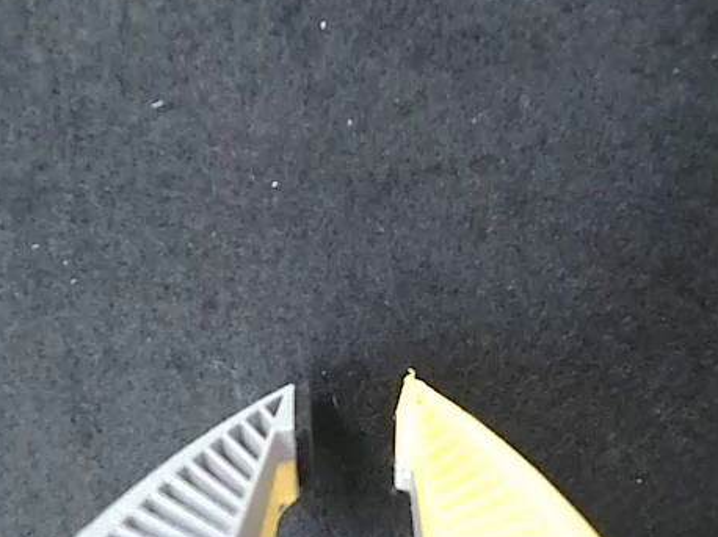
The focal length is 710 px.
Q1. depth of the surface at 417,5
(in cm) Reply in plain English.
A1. Relative to the camera, the surface at 417,5 sits at a depth of 11.9 cm.

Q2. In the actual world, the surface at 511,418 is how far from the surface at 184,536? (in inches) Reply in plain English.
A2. Going straight from the surface at 511,418 to the surface at 184,536 covers 2.4 in.

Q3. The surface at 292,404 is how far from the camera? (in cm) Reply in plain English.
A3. The distance from the camera to the surface at 292,404 is 11.5 cm.

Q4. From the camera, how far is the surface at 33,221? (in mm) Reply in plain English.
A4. The distance between the lens and the surface at 33,221 is 126 mm.

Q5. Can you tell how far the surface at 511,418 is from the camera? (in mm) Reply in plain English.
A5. The estimated depth of the surface at 511,418 from the camera is 121 mm.

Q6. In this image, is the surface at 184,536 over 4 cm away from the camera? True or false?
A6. True.

